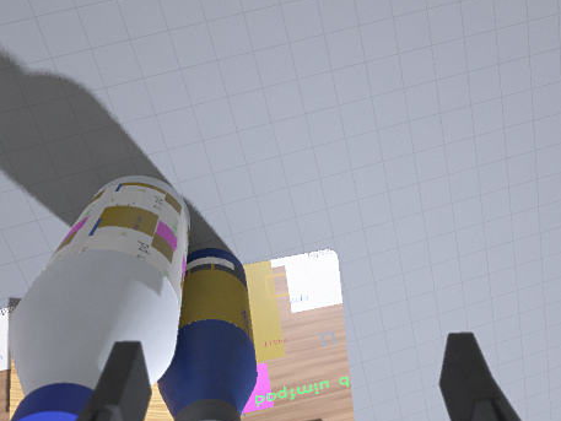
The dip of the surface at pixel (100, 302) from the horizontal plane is 63°.
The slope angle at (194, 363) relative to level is 68°.
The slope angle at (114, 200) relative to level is 90°.
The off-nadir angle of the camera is 21°.
